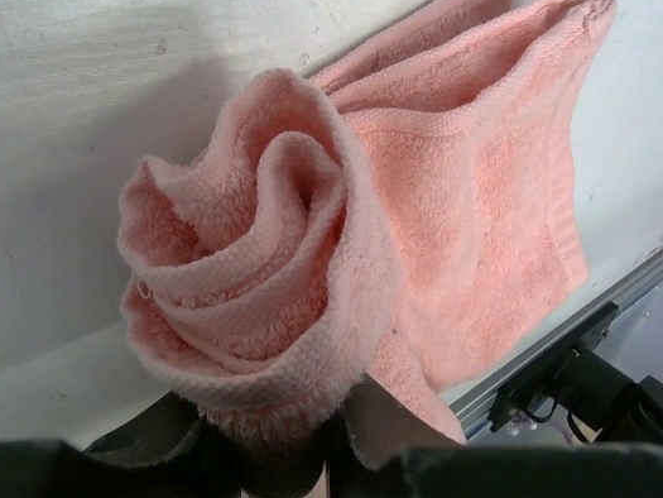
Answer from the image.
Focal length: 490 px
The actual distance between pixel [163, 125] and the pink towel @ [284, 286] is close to 6 centimeters.
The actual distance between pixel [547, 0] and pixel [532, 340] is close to 35 centimeters.
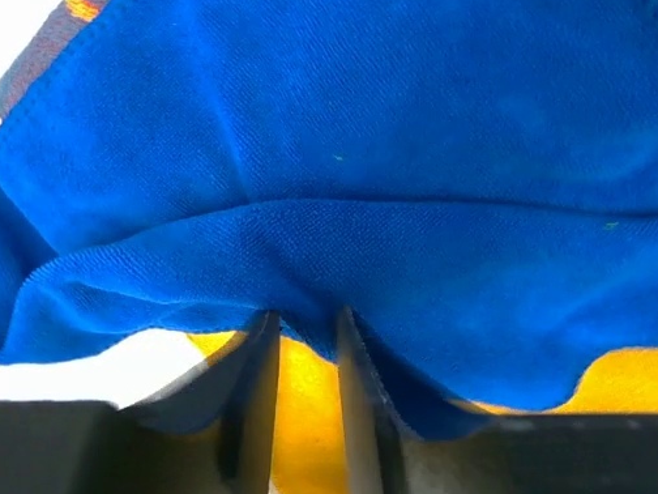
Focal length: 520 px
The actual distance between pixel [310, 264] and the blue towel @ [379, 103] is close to 5 centimeters.
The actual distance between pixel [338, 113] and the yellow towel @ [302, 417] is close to 12 centimeters.
